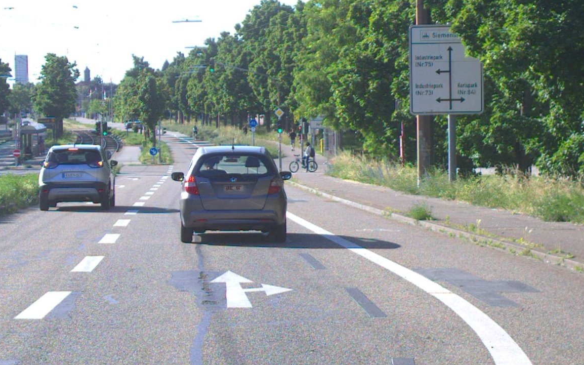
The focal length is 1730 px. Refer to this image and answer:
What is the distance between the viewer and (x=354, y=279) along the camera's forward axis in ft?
62.0

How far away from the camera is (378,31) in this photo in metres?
66.9

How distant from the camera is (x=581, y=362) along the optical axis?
12.3 metres

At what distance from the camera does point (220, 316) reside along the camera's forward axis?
15187 millimetres

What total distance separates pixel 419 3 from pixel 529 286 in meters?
37.2

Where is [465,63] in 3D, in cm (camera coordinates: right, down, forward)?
(500, -342, 5012)

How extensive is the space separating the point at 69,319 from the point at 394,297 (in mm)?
3511

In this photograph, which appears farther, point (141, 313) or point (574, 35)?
point (574, 35)

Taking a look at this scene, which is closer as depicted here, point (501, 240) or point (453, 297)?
point (453, 297)

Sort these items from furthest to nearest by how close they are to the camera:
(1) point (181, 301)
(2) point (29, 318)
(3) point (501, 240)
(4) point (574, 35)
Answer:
1. (4) point (574, 35)
2. (3) point (501, 240)
3. (1) point (181, 301)
4. (2) point (29, 318)

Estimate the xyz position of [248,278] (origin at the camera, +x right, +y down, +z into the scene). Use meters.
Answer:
(-0.48, 1.06, 19.38)

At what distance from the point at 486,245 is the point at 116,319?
10.7 metres

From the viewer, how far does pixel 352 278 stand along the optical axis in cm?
1910

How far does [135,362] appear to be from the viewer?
12.1 m

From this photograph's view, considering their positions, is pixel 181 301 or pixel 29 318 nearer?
pixel 29 318

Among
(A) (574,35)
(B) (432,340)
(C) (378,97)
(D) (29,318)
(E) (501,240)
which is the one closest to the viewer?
(B) (432,340)

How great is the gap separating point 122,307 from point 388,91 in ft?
163

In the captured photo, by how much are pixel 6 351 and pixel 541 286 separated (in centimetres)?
715

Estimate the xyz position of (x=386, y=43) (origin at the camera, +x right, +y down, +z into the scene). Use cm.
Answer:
(361, -526, 6612)

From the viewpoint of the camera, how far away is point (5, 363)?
12.1 meters

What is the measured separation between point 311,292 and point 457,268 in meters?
3.39

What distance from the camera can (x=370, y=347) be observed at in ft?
42.7

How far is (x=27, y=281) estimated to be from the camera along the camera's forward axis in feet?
61.7
